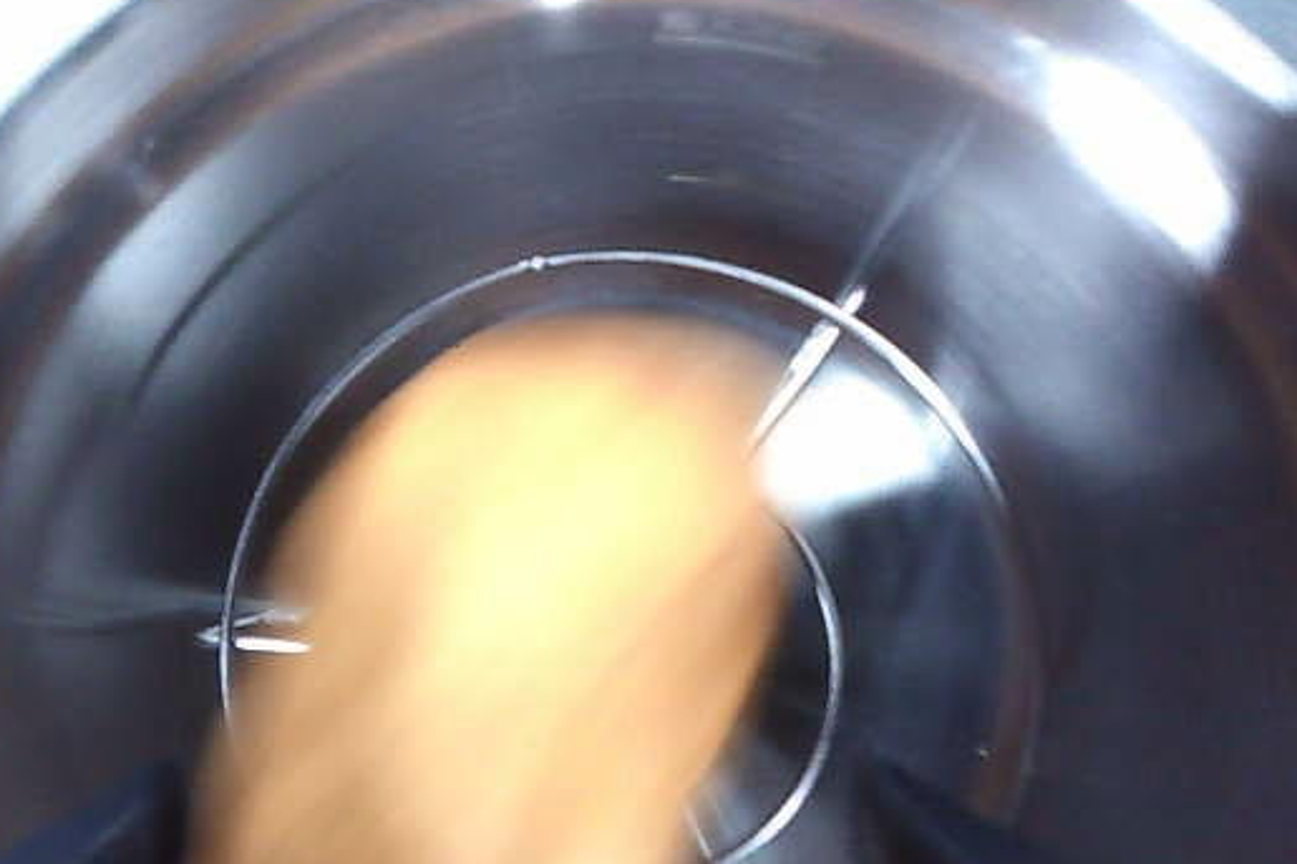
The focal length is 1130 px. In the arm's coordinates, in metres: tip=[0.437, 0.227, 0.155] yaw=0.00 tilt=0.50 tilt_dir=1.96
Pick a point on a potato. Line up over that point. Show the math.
Potato: at (484, 739)
Where the gripper would land: (525, 795)
Gap right in the image ~ -0.001 m
Gap up in the image ~ 0.008 m
Image right, in the arm's axes = (cos(yaw), sin(yaw)) = (cos(0.00), sin(0.00)) = (1.000, 0.000)
Image up, in the arm's axes = (-sin(yaw), cos(yaw)) = (0.000, 1.000)
Move = gap right * image right + gap up * image up = -0.001 * (1.000, 0.000) + 0.008 * (0.000, 1.000) = (-0.001, 0.008) m
Goal = tip + move = (0.437, 0.227) + (-0.001, 0.008) = (0.436, 0.235) m
Distance to move = sqrt((-0.001)**2 + 0.008**2) = 0.008 m
Lined up already (within 0.02 m)? 0.008 < 0.02, so yes
